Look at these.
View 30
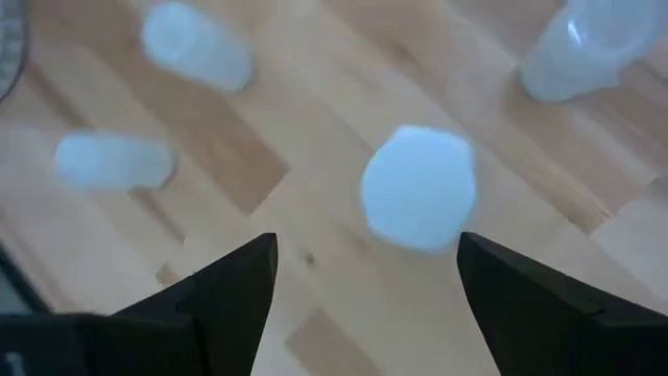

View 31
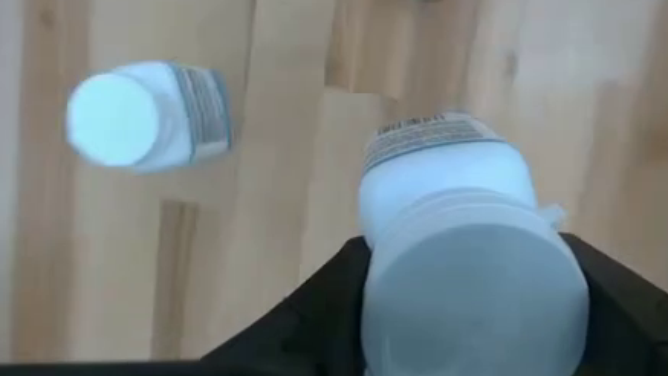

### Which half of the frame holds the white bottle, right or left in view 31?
Left

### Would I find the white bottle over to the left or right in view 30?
Left

